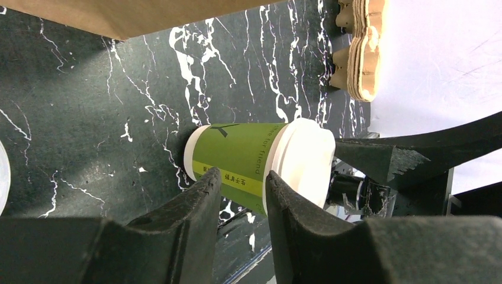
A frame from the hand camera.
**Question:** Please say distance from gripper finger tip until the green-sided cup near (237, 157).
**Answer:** 5.0 centimetres

